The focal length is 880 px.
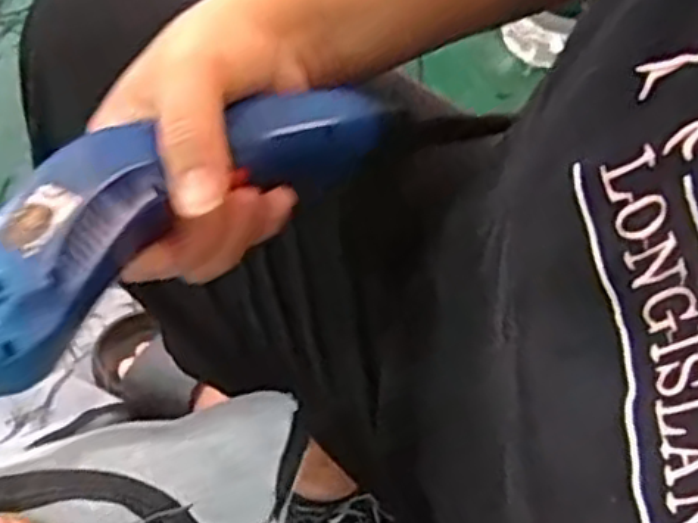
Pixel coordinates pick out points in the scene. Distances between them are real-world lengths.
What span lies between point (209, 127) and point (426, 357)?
143 millimetres

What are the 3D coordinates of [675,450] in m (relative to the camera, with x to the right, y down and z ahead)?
(0.084, 0.050, 0.240)

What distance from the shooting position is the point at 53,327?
255 mm

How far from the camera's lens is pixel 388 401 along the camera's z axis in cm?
40.4

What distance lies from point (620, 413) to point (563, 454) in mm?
21

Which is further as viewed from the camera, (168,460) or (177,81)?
(177,81)

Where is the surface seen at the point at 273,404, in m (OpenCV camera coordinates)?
(-0.029, 0.054, 0.327)

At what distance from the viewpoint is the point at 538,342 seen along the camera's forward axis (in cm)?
28.5

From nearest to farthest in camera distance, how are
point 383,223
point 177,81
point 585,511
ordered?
point 585,511
point 177,81
point 383,223

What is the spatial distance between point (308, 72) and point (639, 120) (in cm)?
15.3

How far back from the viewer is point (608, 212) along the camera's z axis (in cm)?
27.1

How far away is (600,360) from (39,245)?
0.171 meters

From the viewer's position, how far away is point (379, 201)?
0.411m

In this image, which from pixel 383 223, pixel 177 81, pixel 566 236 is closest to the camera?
pixel 566 236

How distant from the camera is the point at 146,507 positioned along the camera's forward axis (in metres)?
0.257

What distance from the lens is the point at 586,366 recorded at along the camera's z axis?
268 millimetres

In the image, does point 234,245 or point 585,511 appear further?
point 234,245

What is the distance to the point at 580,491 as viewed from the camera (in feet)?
0.833

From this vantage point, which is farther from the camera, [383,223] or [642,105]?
[383,223]

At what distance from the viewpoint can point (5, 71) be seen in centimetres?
95.8

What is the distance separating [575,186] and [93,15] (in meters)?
0.312

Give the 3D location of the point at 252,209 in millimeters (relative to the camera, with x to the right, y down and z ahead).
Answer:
(-37, -20, 340)

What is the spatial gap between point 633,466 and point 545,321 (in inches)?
2.20
